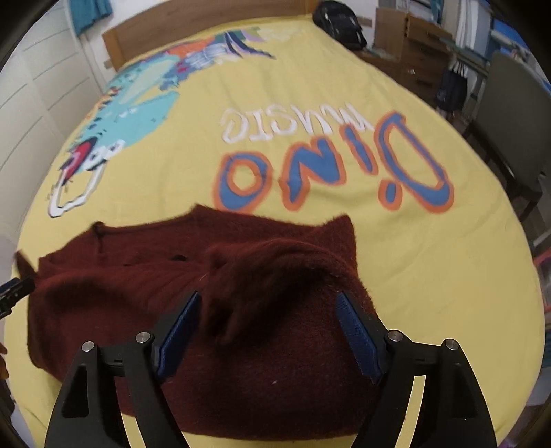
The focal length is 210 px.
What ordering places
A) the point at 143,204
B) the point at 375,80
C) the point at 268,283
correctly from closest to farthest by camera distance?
the point at 268,283, the point at 143,204, the point at 375,80

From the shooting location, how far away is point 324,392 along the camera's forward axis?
0.121 metres

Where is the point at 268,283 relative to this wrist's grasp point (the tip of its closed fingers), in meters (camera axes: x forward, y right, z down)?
(0.015, -0.003, -0.004)

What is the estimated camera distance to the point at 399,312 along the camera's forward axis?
17.4 centimetres

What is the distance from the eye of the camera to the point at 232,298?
5.63 inches

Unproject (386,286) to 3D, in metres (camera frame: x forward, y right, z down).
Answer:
(0.188, 0.116, 0.051)

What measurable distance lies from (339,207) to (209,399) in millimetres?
232

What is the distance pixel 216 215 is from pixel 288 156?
13.4 cm

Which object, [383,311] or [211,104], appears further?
[211,104]

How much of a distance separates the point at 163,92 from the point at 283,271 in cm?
73.3

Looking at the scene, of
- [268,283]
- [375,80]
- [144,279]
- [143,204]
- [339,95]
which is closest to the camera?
[268,283]

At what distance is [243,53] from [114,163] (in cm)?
71.5

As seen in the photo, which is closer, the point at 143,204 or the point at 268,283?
the point at 268,283

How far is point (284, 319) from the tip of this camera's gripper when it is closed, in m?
0.036

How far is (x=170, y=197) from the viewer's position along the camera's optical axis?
26.7 centimetres

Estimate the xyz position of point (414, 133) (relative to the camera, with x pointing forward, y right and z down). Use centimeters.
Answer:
(30.6, 27.6, -19.8)

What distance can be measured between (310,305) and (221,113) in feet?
1.287

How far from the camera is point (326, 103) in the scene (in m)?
0.369

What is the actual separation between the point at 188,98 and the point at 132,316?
527mm

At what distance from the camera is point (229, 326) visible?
0.486ft

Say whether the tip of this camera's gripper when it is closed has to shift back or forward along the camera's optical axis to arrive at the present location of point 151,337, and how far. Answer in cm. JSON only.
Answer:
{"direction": "back", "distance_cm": 6.1}

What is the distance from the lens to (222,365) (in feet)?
0.467

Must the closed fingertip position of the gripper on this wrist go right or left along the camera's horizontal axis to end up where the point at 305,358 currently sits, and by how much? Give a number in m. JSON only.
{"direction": "right", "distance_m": 0.024}

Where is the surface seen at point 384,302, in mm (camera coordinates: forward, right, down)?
(181, 111, 65)

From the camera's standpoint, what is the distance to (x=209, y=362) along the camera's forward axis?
144 mm

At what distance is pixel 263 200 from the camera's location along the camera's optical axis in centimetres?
24.9

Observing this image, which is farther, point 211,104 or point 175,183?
point 211,104
